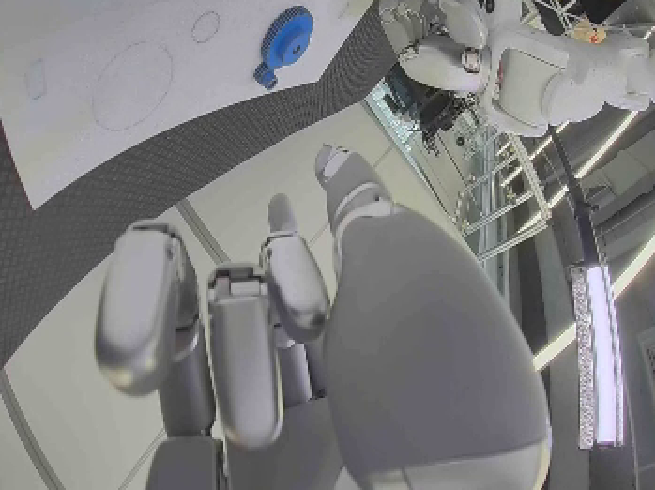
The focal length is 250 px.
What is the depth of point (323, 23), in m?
0.25
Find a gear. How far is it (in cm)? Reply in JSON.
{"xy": [288, 38], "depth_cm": 20.6}
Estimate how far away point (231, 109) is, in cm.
25.6
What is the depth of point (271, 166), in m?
1.12
